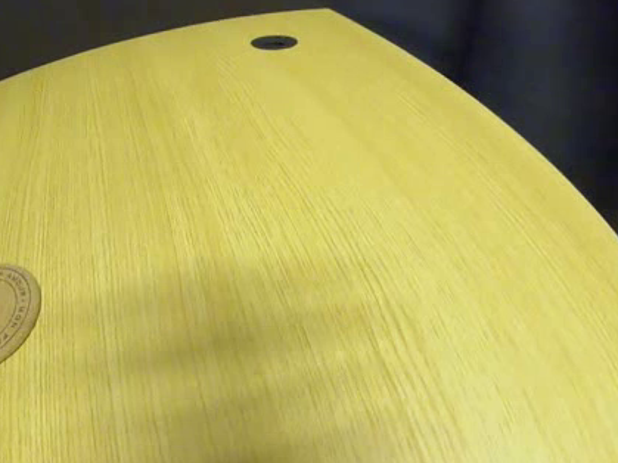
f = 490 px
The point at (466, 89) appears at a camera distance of 64.6cm.
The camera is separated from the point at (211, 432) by 21.6cm.
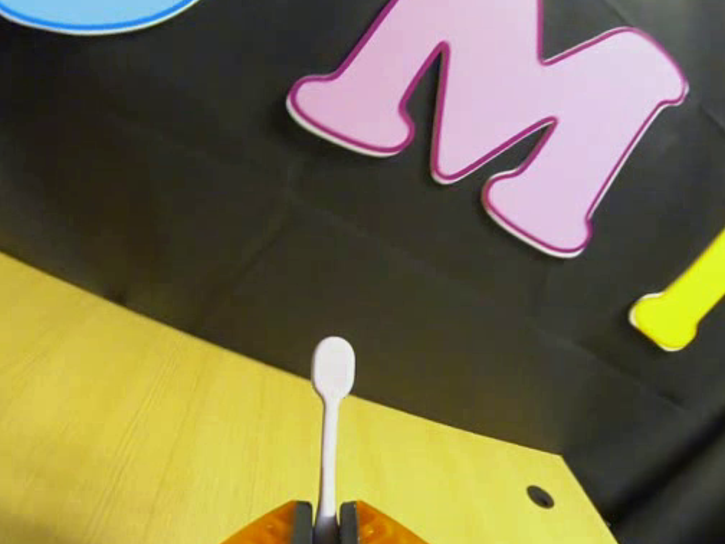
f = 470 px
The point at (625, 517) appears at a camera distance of 66.9cm.
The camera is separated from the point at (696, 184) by 43.3cm.
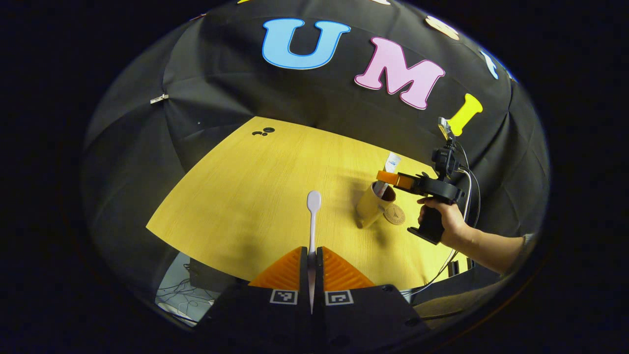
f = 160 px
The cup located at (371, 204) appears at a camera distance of 37.3cm.
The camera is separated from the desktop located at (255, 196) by 40.1cm.
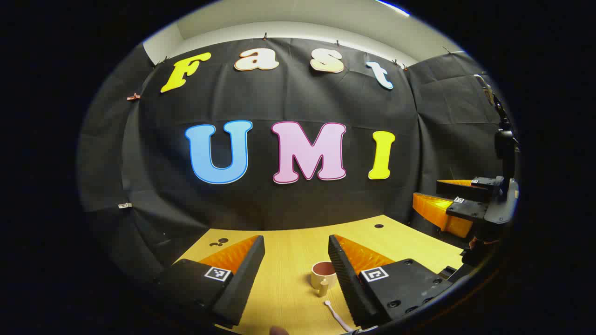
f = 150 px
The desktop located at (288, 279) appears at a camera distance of 35.2cm.
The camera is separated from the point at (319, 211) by 71.6cm.
